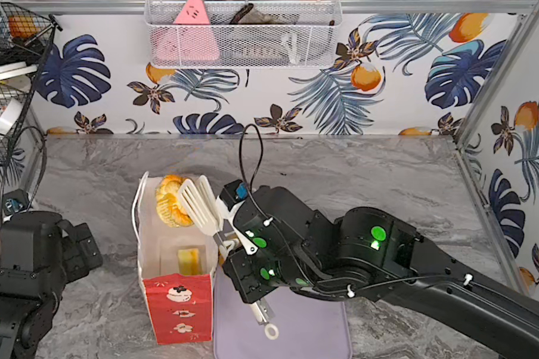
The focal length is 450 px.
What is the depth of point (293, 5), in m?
0.932
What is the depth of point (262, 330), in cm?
61.3
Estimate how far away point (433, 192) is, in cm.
112.3
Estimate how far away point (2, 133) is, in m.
0.755
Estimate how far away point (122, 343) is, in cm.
88.0
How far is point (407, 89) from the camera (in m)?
1.137
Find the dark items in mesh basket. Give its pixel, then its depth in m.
(253, 36), 0.960 m
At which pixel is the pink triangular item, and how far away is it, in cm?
(189, 39), 88.5 cm
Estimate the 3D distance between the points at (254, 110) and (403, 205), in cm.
45.3
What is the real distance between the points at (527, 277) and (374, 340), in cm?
42.4
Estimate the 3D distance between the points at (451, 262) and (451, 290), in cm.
3.0
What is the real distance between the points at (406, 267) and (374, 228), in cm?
4.6
